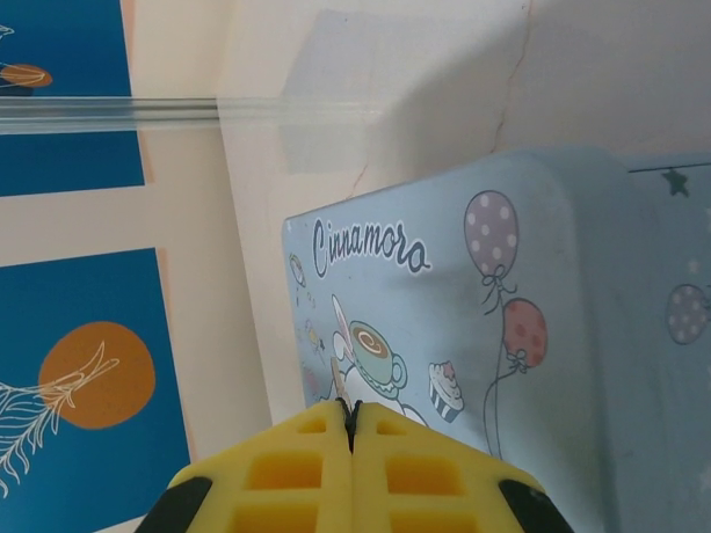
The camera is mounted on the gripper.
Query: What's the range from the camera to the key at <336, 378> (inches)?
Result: 7.4
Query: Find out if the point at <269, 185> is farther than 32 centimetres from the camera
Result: Yes
